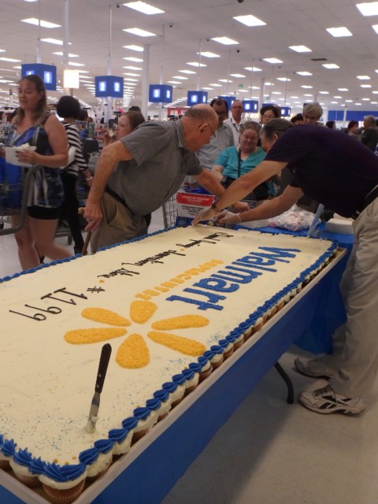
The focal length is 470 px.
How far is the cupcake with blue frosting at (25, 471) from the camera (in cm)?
91.1
